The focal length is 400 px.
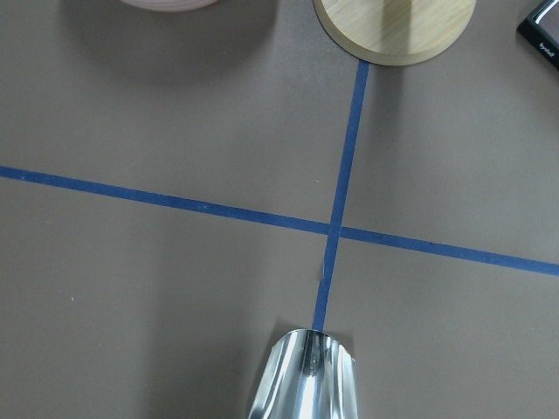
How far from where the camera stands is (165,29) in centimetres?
37.9

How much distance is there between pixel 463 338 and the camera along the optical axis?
356 mm

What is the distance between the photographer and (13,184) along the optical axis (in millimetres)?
370

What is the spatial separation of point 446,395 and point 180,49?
15.54 inches

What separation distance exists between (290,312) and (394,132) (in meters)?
0.19

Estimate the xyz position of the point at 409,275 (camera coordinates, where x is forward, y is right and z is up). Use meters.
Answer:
(0.360, 0.115, -0.060)

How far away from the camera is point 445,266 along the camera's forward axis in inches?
14.20

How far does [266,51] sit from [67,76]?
0.615ft

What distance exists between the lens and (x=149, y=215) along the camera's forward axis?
36.7 cm

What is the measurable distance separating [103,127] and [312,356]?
0.28 metres

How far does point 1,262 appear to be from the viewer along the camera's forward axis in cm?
36.5

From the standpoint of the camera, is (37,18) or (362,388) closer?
(362,388)

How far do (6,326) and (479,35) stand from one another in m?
0.51

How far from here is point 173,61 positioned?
376 millimetres

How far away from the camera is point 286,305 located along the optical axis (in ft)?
1.18

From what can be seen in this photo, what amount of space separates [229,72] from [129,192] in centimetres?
14.4

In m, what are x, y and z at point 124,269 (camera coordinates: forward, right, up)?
(0.364, -0.141, -0.055)

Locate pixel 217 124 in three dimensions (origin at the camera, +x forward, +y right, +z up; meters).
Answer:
(0.372, -0.058, 0.077)

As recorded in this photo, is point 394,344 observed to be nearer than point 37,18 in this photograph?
Yes

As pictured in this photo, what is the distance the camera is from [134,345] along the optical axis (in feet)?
1.18

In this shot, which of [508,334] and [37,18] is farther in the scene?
[37,18]
